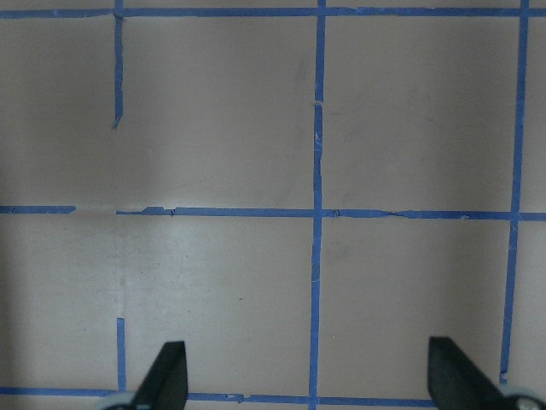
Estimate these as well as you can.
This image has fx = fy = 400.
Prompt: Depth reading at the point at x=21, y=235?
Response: The depth is 0.50 m.

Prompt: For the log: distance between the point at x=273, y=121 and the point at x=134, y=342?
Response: Estimated: 0.33 m.

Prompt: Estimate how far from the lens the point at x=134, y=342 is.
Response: Approximately 0.51 m.

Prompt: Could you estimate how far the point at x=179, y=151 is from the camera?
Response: Somewhere near 0.49 m.

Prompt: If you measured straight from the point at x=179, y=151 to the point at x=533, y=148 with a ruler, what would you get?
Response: Best guess: 0.43 m.

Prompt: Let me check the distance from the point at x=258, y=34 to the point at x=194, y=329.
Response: It comes to 0.37 m.

